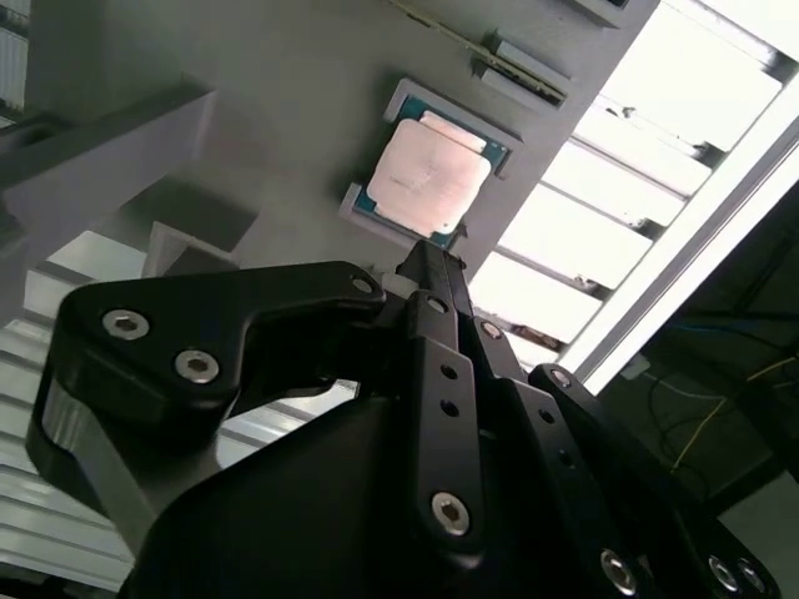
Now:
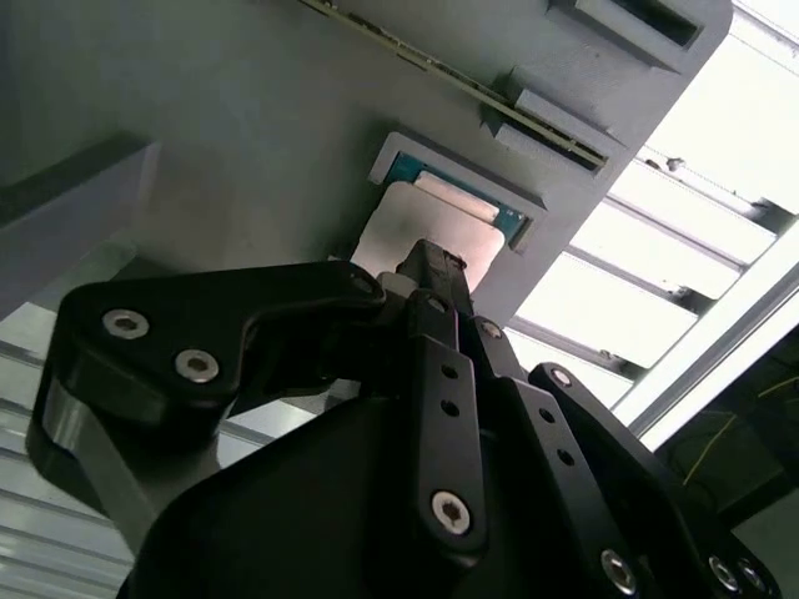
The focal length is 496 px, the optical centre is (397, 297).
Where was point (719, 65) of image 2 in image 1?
[658, 27]
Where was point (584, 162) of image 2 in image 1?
[550, 98]
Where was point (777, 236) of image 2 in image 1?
[712, 170]
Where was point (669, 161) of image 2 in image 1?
[624, 110]
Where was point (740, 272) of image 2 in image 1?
[685, 202]
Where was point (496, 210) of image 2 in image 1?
[483, 143]
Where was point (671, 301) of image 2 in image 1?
[630, 229]
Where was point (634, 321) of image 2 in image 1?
[600, 246]
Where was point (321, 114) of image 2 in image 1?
[346, 66]
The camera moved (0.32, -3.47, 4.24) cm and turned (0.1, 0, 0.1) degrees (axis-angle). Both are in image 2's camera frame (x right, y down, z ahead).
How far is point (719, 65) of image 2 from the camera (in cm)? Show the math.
Same point in image 1: (658, 27)
Lens distortion: small
Without the rotation = (658, 27) rotated by (-0.1, 0, -0.1) degrees = (657, 28)
Shift in x = 657 − 719 = -62 px
Pixels from centre = 657 − 397 = 260 px
Depth = (focal length × move right − pixels from centre × move ahead) / shift = (496 × 0.32 − 260 × 4.24) / (-62) = (158.72 − 1102.4) / (-62) = -943.68 / (-62) = 15.2 cm
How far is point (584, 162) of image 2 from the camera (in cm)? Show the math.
Same point in image 1: (550, 98)
Lens distortion: small
Without the rotation = (550, 98) rotated by (-0.1, 0, -0.1) degrees = (550, 99)
Shift in y = 99 − 162 = -63 px
Pixels from centre = 99 − 297 = -198 px
Depth = (focal length × move down − pixels from centre × move ahead) / shift = (496 × (-3.47) − (-198) × 4.24) / (-63) = (-1721.12 − (-839.52)) / (-63) = -881.6 / (-63) = 14.0 cm
